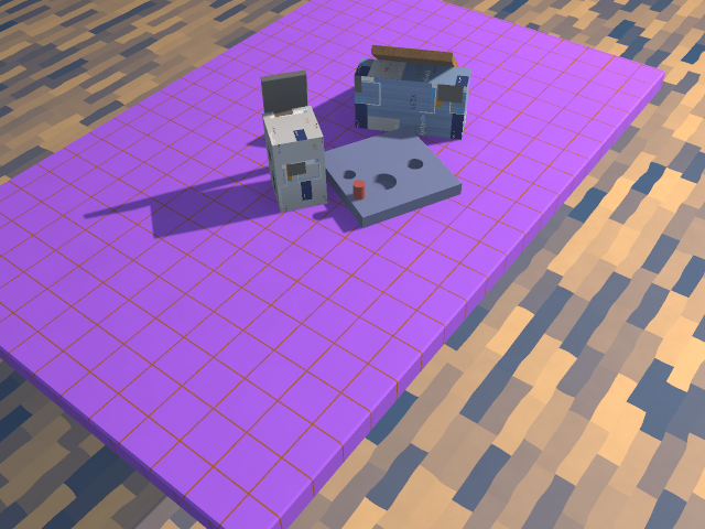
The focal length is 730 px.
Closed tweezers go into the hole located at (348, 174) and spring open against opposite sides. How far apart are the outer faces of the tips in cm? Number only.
1.5
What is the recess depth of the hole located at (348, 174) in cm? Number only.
1.1
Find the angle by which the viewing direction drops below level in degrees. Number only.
46
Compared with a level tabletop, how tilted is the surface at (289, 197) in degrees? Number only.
90
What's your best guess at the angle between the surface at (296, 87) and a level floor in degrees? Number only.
78
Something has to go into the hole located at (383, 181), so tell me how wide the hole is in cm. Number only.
2.7
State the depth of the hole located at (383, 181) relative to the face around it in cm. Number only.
0.9
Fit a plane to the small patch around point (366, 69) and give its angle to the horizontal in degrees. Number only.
0
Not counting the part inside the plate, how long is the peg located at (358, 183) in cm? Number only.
1.7
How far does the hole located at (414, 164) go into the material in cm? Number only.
0.9
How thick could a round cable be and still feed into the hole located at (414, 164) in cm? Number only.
1.9
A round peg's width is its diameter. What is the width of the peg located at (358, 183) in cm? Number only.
1.3
